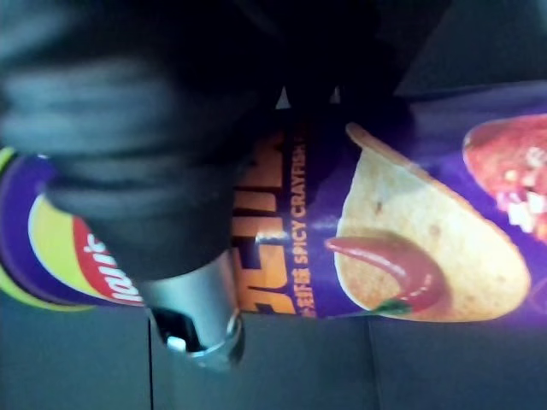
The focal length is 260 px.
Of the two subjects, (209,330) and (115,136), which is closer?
(115,136)

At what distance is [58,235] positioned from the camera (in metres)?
0.09

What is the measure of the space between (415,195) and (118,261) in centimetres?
7.9

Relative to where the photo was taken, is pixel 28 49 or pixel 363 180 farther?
pixel 363 180

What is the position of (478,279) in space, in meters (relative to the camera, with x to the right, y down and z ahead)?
(0.054, 0.017, 0.067)

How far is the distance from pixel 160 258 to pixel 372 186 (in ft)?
0.19

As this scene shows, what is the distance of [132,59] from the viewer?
0.138ft

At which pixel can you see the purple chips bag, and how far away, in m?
(402, 248), 0.070 m

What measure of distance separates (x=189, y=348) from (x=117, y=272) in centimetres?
3.6

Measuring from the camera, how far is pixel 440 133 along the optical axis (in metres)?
0.07

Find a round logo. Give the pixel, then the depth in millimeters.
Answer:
(77,256), 88 millimeters

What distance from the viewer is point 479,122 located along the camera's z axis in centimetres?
6.7

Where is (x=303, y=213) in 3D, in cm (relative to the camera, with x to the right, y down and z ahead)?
(1.1, 0.0, 7.3)

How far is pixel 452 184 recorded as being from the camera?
0.214 feet

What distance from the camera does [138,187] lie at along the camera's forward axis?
53 mm

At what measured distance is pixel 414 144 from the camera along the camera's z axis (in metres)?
0.07

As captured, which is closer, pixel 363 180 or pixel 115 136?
pixel 115 136

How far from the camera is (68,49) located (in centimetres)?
4.1

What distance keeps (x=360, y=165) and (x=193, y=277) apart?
5.4cm
